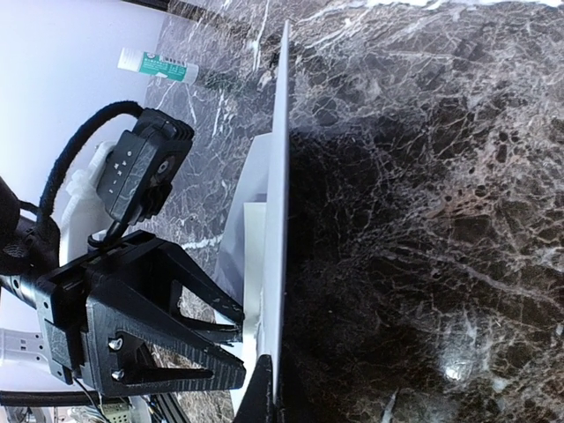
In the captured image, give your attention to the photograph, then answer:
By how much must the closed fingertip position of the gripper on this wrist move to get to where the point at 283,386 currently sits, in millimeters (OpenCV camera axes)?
(2, -6, -22)

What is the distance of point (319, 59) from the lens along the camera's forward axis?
0.147m

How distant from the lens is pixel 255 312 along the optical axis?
6.43 inches

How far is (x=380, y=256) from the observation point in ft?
0.366

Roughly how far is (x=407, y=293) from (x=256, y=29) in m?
0.212

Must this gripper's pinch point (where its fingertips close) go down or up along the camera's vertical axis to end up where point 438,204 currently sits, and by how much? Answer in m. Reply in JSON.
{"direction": "up", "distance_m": 0.054}

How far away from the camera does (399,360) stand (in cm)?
9.8

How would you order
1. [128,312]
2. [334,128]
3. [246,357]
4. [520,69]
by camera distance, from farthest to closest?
[246,357] → [334,128] → [128,312] → [520,69]

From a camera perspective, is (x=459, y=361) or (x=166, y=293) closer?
(x=459, y=361)

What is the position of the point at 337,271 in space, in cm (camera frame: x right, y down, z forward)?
(2.8, 2.6, 12.9)

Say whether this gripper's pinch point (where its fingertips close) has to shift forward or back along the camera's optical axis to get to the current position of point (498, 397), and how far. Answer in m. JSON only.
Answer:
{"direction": "back", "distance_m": 0.029}

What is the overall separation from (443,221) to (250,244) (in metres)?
0.102

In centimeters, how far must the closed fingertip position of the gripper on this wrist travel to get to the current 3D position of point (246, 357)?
8.7

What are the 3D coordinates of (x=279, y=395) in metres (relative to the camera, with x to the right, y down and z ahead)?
(0.002, 0.049, 0.071)

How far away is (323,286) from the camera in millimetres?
134

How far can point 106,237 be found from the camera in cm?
14.7

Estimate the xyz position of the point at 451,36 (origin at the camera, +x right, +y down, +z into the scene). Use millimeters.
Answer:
(67, -66, 87)

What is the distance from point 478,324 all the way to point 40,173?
72.1cm

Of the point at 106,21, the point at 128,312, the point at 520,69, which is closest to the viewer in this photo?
the point at 520,69

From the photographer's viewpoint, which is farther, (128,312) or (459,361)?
(128,312)

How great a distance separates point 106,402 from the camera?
588 mm

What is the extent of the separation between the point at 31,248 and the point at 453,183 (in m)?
0.217

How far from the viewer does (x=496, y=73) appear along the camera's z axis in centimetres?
7.4

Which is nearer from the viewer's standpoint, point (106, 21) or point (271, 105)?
point (271, 105)

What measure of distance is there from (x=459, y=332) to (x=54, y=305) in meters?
0.161

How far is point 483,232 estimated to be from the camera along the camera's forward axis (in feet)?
0.260

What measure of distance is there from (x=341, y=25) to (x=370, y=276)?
125 millimetres
